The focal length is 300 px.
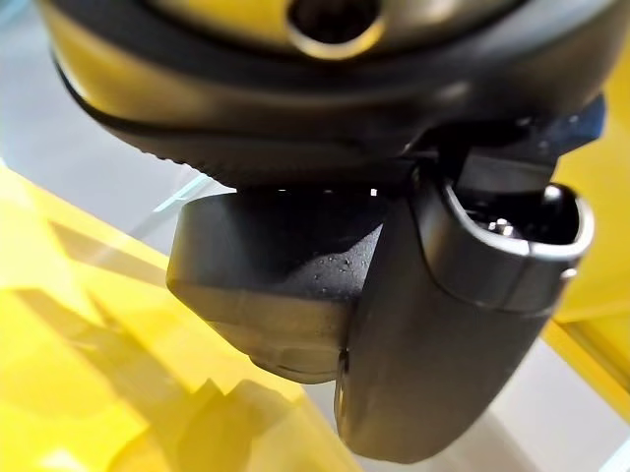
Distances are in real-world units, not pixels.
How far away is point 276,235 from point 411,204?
0.043 meters

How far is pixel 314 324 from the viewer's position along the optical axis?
0.094 m

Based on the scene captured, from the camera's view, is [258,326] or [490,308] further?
[258,326]

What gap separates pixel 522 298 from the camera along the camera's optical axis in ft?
0.219

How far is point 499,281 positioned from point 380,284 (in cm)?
2.8

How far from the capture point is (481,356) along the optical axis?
0.076 meters

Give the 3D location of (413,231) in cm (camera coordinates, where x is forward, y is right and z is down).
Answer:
(6.9, 2.0, -0.4)

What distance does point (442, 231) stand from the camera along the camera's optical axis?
0.212ft

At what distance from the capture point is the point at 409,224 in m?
0.070

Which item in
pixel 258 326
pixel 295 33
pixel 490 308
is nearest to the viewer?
pixel 295 33

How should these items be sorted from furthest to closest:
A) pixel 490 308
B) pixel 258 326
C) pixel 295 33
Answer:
pixel 258 326 → pixel 490 308 → pixel 295 33

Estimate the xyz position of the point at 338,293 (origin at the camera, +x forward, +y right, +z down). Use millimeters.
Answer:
(88, 2, 13)

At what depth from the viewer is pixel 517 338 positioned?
0.073 meters

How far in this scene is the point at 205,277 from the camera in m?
0.096

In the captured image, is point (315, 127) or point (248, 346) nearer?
point (315, 127)

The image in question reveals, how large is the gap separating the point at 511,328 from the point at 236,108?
0.252 ft

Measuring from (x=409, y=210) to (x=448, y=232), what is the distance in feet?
0.034

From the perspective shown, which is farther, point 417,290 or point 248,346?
point 248,346

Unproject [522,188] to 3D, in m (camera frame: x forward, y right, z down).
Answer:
(0.064, 0.041, -0.013)

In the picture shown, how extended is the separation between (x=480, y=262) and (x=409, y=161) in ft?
0.092

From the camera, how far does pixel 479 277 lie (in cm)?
6.6

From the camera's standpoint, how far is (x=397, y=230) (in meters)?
0.073

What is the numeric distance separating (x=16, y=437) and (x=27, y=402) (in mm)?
14
